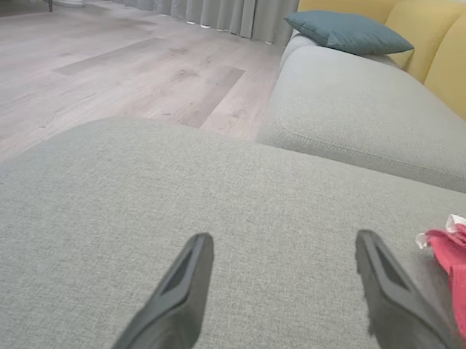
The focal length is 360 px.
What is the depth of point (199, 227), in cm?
30.1
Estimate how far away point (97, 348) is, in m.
0.20
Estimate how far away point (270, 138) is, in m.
0.72
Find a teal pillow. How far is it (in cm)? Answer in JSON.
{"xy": [343, 31], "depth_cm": 160.2}
